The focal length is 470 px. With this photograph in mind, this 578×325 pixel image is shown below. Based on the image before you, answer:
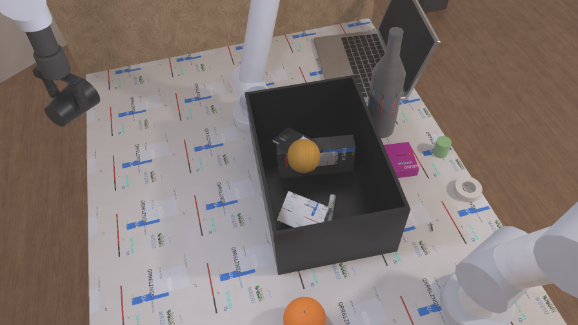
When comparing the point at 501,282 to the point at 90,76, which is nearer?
the point at 501,282

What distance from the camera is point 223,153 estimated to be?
1.197 m

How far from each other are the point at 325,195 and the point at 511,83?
2.025 metres

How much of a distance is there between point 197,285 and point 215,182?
26.3 centimetres

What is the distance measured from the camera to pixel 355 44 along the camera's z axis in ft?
4.680

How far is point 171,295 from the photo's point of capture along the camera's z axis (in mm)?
969

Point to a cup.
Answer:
(69, 105)

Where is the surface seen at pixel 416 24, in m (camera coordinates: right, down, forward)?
(0.335, -0.364, 1.240)

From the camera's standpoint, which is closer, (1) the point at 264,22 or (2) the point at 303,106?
(1) the point at 264,22

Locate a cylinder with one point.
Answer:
(442, 147)

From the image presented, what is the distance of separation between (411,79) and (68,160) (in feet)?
6.186

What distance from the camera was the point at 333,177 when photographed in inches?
44.66

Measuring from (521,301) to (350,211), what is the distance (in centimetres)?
38.6

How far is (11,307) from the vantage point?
195.2 cm

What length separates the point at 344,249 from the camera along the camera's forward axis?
3.133 feet

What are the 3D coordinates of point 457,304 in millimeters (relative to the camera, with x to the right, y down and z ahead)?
(322, 272, 902)

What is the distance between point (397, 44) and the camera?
1.005 meters

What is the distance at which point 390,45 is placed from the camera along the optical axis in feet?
3.318

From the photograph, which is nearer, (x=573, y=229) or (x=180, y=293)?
(x=573, y=229)

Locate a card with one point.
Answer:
(289, 138)
